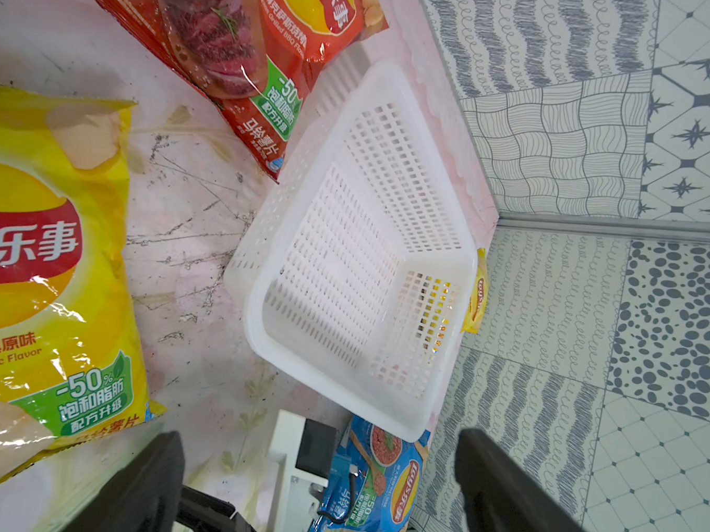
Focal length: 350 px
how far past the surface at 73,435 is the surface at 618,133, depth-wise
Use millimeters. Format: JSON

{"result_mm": 461}

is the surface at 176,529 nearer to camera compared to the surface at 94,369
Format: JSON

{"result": false}

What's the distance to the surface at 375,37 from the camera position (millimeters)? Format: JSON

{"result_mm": 449}

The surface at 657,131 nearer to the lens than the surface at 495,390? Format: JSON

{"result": true}

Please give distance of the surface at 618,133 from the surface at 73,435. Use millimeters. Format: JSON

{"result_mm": 824}

